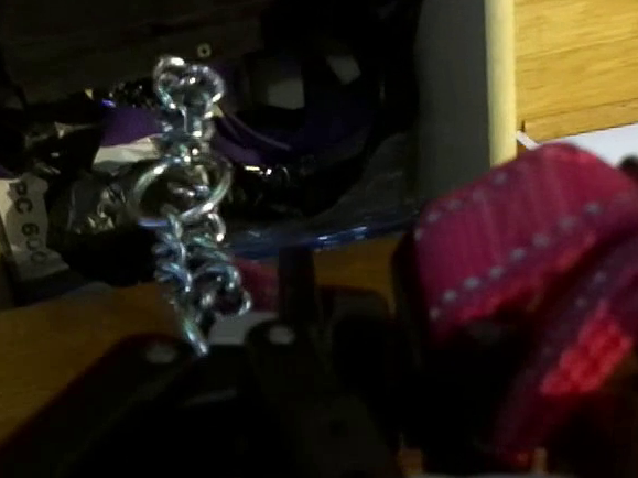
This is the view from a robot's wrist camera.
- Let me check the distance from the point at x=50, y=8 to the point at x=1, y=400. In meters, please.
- 0.21 m
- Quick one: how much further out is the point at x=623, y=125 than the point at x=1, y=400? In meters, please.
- 1.20 m
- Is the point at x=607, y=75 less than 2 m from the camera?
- yes
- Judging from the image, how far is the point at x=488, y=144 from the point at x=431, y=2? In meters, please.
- 0.10 m
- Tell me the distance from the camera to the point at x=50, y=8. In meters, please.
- 0.40 m
